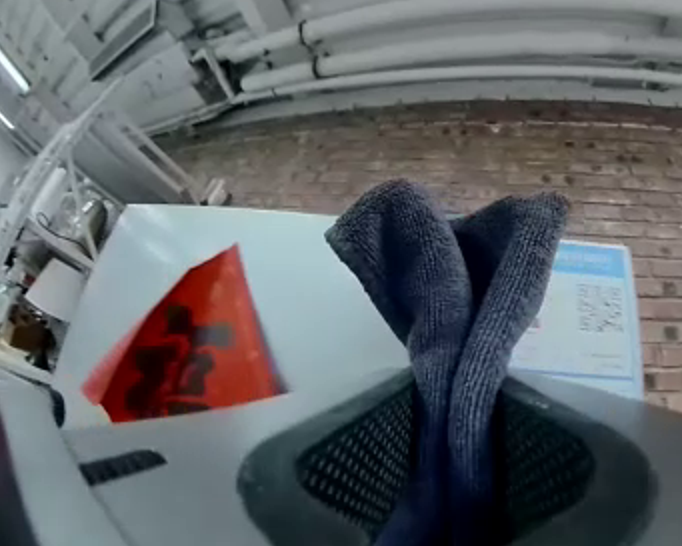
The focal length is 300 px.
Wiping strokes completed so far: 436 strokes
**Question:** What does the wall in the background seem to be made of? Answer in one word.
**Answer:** Brick

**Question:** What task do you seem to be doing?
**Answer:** I seem to be handling a cloth, perhaps to wipe the white surface.

**Question:** how about the blue cloth at (439,273), is it farther than 20 cm from the camera
**Answer:** No

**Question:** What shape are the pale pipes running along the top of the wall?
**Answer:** long and cylindrical

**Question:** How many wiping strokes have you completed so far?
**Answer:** I have completed 436 wiping strokes so far.

